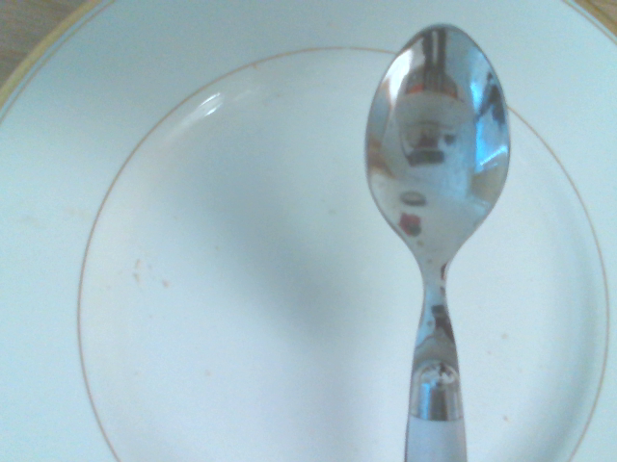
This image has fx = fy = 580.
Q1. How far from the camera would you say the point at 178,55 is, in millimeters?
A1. 195 mm

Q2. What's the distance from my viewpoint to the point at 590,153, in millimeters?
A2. 201 mm

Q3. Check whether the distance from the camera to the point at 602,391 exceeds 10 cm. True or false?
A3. true

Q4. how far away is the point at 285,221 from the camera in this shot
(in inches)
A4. 8 in

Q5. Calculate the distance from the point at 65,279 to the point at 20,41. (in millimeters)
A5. 81 mm

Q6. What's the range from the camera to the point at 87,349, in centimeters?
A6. 19 cm

